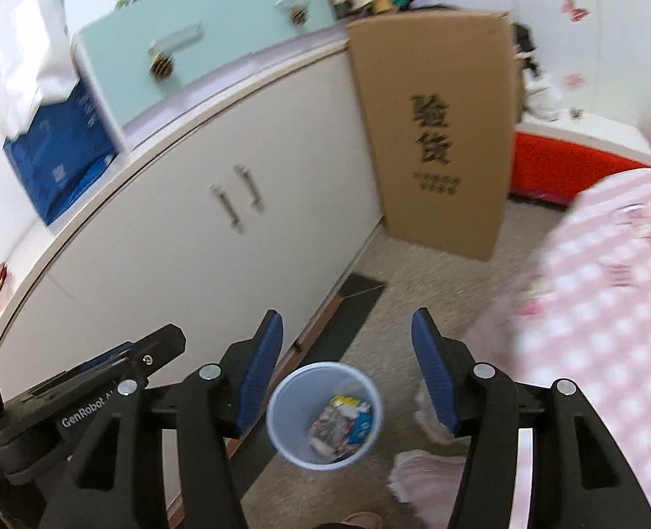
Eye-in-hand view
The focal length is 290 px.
Quick one: the spot at [176, 31] nearer the lens than the spot at [457, 269]? Reply YES or NO.
YES

Is the spot at [216, 22] further away from the camera than the spot at [264, 35]? Reply YES or NO.
NO

How much farther than the spot at [489, 86] is the spot at [500, 280] from the camera?
Something like 365 millimeters.

What's the z-distance of the spot at [186, 237] from the camera?
511 millimeters from the camera.

